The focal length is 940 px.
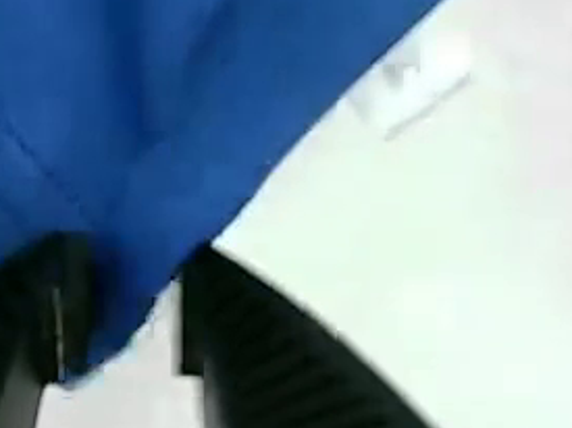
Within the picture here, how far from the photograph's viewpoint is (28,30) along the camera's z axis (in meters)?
0.118

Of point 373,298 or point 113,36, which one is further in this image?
point 373,298

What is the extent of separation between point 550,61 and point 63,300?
3.25 inches

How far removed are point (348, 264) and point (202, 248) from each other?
1.52 inches

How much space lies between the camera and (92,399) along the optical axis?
16.9 centimetres

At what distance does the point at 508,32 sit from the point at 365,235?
0.131 feet

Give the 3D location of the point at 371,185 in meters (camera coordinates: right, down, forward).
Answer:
(0.014, -0.005, 0.156)

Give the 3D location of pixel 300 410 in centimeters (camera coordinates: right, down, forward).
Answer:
(0.1, 2.0, 9.9)

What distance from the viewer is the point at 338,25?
0.413 ft

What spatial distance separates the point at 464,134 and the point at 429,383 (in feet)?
0.176

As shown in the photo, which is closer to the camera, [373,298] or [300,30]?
[300,30]

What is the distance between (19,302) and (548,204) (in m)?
0.093

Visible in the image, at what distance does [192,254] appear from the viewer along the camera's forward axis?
0.431 feet

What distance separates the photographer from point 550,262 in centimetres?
17.4

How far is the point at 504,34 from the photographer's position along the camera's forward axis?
0.145m

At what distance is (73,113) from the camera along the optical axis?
0.125 meters

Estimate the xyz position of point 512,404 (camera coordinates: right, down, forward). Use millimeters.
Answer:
(42, 36, 193)

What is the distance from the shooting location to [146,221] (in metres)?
0.130

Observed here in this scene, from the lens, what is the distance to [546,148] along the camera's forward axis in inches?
6.27

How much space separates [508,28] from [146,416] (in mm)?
92
